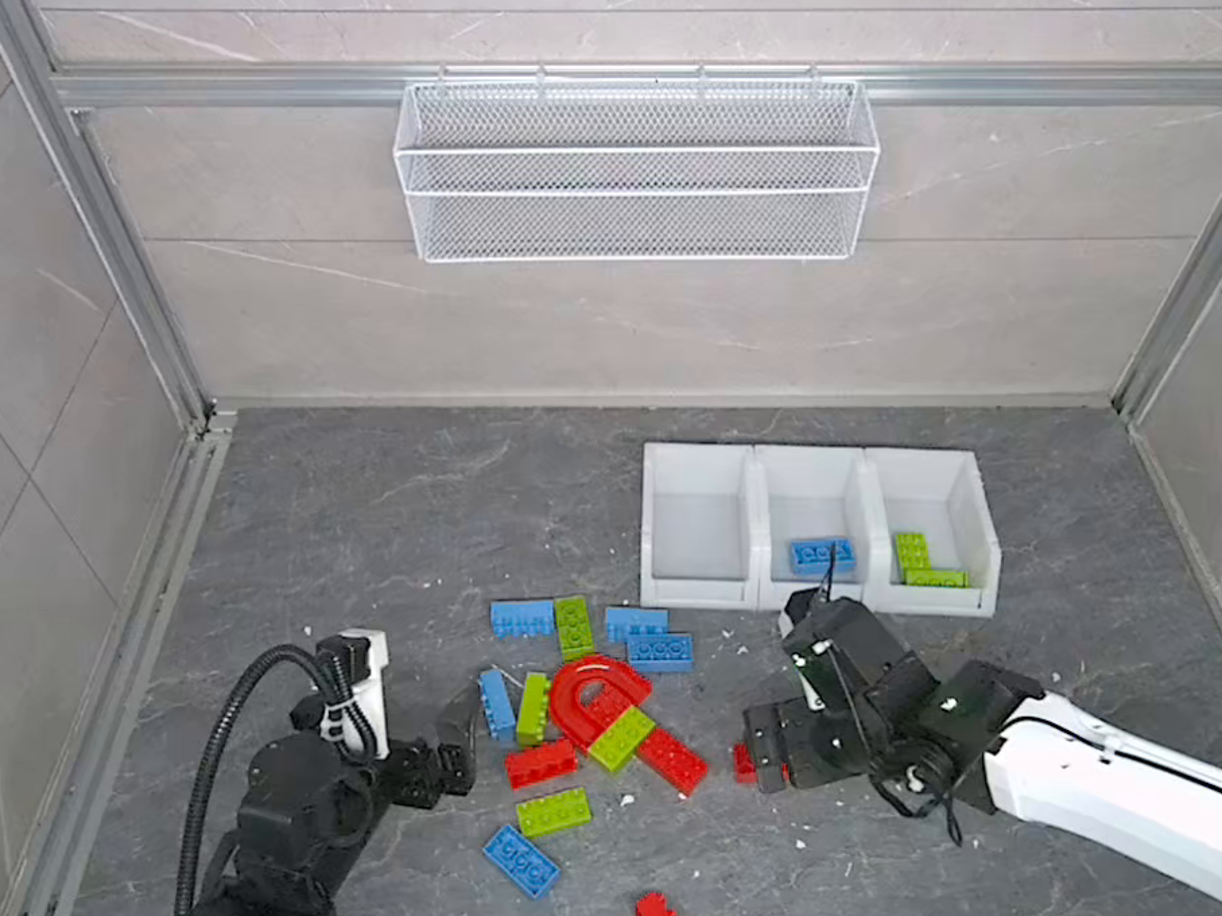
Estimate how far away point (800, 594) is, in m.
0.79
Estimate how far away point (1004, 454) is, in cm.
118.6
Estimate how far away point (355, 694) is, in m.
0.69
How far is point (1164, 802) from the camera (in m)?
0.50
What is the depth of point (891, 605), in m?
1.00
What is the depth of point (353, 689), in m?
0.69
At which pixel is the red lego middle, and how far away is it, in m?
(682, 767), 0.915 m
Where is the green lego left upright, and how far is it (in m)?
(534, 713), 0.938 m
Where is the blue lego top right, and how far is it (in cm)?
(654, 653), 98.7 cm
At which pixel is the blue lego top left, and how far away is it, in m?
(513, 617), 1.006 m
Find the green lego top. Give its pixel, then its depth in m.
(573, 614), 1.017 m
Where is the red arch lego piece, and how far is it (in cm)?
(588, 697), 97.2 cm
